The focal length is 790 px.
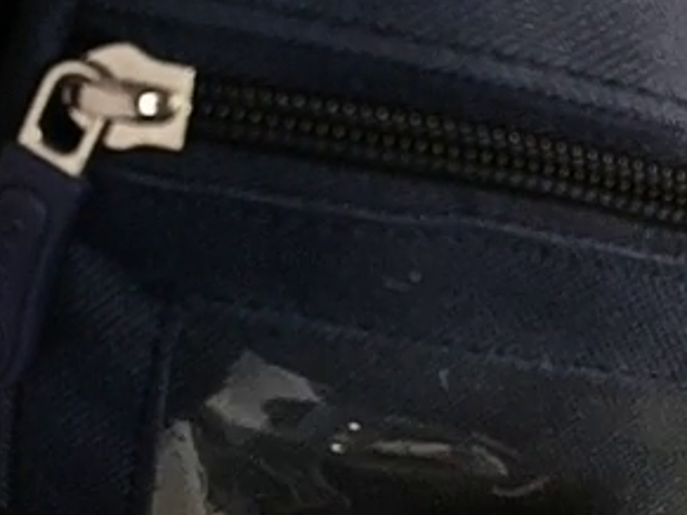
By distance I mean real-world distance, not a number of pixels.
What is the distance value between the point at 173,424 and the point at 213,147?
0.035 metres

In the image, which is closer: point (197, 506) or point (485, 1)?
point (485, 1)

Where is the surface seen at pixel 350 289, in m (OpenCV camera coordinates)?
(0.001, 0.004, 0.089)

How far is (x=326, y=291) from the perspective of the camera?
0.089 meters

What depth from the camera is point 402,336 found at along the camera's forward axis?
9.0 centimetres

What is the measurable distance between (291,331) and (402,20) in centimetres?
3.7

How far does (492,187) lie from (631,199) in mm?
17

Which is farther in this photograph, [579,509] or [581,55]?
[579,509]

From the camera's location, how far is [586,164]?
0.279ft

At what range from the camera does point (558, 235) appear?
0.089 m

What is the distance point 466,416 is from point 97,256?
0.048 metres

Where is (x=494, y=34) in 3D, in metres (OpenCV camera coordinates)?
(0.016, -0.023, 0.079)

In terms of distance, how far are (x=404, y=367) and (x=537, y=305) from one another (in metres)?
0.017

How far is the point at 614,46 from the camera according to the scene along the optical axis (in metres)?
0.081

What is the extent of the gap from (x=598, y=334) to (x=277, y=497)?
4.5 centimetres

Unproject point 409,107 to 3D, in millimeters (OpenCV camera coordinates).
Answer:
(7, -16, 81)

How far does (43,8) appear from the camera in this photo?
0.075 meters

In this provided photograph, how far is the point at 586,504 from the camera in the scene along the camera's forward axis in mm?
102

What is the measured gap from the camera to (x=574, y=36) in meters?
0.080

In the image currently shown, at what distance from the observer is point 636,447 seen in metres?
0.100
